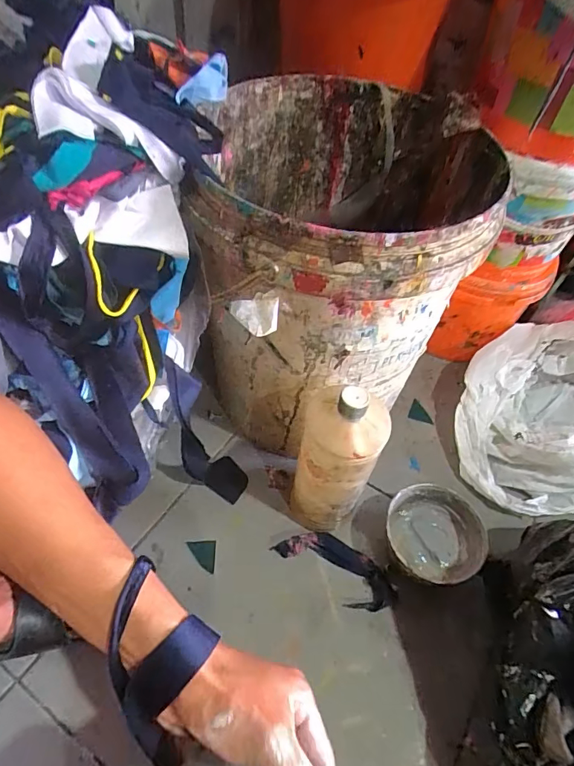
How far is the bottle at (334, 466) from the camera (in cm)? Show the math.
Endpoints: (353, 385), (326, 530)
Actual size ≈ 16.4 cm
Size in pixels = sqrt((353 - 326)^2 + (530 - 385)^2) = 147 px
Focal length ≈ 460 px
Depth = focal length * actual size / size in pixels = 460 * 16.4 / 147 = 51.3 cm
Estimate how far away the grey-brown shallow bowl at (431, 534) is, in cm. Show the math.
Endpoints: (385, 533), (487, 533)
Actual size ≈ 12.2 cm
Size in pixels = 487 - 385 = 102 px
Depth = focal length * actual size / size in pixels = 460 * 12.2 / 102 = 55.0 cm
